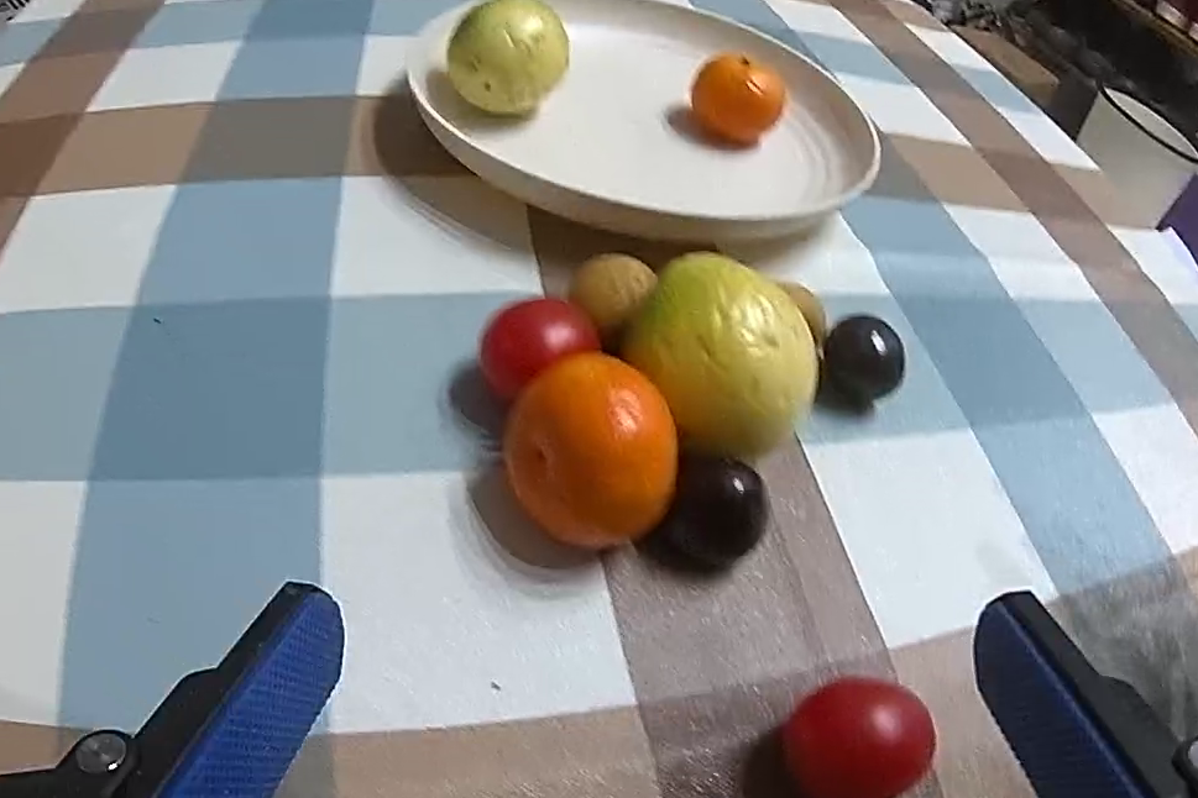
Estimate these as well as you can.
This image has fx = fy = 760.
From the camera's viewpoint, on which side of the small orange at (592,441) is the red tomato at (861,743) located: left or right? Right.
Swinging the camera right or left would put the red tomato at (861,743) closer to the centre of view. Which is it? Right.
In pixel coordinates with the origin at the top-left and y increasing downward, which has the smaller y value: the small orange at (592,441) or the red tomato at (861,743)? The small orange.
